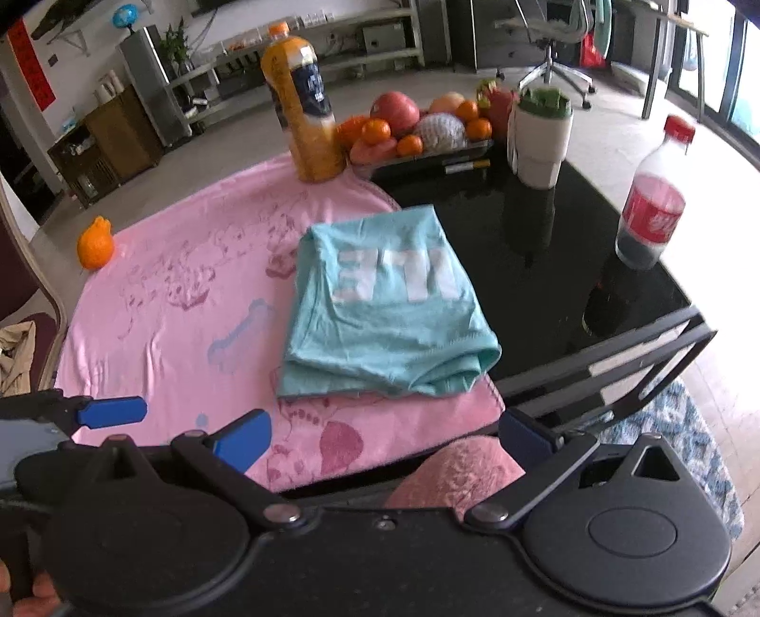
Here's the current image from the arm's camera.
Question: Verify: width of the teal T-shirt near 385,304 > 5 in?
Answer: yes

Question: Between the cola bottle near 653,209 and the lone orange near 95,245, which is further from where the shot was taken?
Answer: the lone orange

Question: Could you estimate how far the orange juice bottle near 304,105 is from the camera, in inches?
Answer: 18.5 in

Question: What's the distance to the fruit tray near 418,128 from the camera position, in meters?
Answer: 0.522 m

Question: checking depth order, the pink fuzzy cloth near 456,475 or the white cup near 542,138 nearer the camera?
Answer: the pink fuzzy cloth

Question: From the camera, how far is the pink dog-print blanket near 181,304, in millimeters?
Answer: 486 mm

